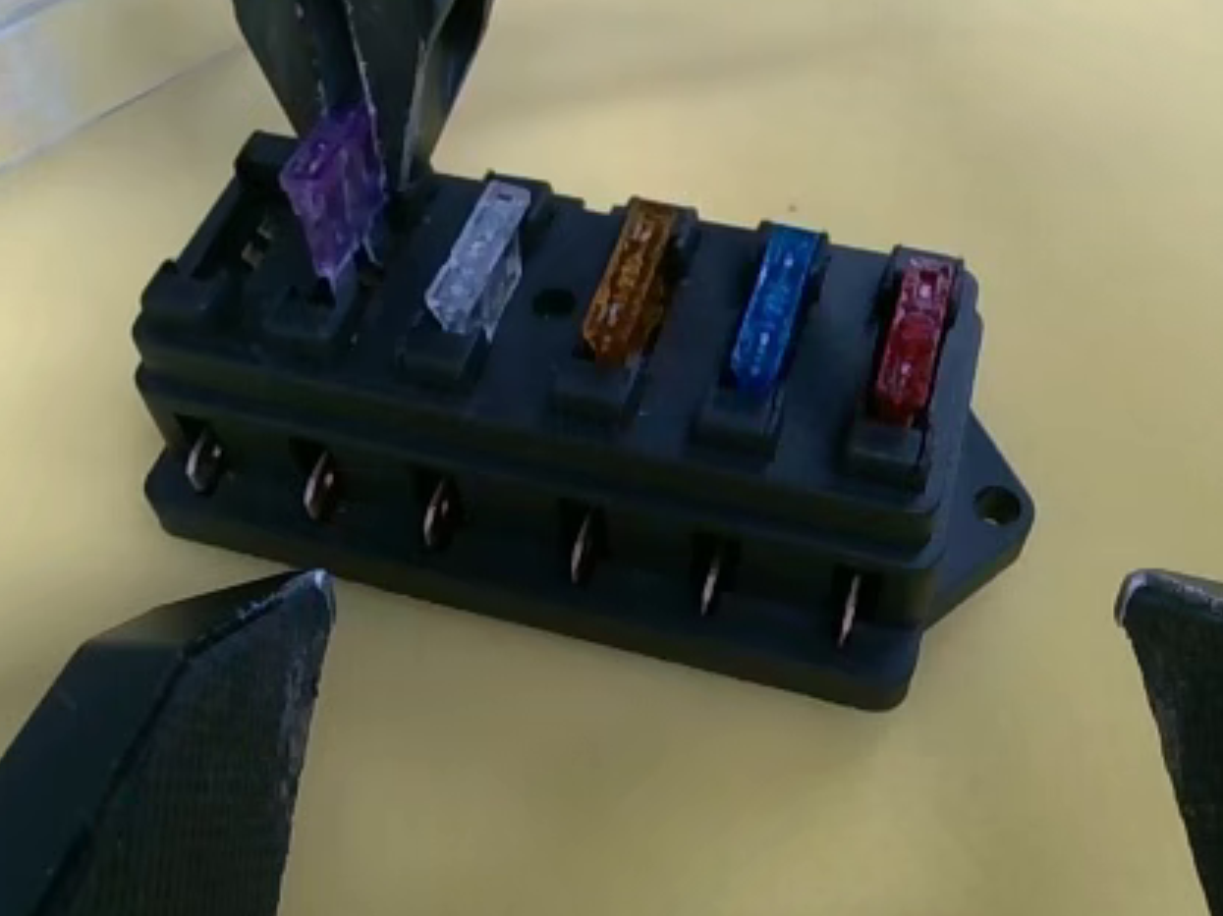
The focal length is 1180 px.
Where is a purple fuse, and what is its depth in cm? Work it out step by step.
Location: (334, 175)
Endpoints: (319, 120), (350, 264)
Size in pixels = sqrt((350 - 319)^2 + (264 - 120)^2) = 147 px
Actual size: about 1.6 cm
Depth = focal length * actual size / size in pixels = 1180 * 1.6 / 147 = 12.8 cm
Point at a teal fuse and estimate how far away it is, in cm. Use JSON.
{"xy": [773, 313], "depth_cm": 12.8}
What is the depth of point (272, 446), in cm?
13.9
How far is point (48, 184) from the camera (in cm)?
18.4
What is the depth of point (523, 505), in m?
0.135
